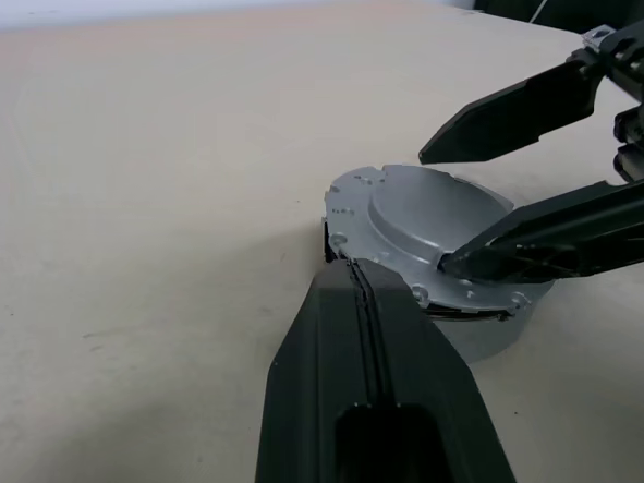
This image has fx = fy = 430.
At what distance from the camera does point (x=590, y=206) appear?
The depth is 11.7 cm.
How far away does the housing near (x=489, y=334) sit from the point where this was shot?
I'd estimate 15.0 cm.
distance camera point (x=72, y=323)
I'd estimate 16.1 cm.
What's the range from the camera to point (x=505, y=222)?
The camera is 12.9 cm from point (x=505, y=222).
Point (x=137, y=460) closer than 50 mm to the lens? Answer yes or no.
no
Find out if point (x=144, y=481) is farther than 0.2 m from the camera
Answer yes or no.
no
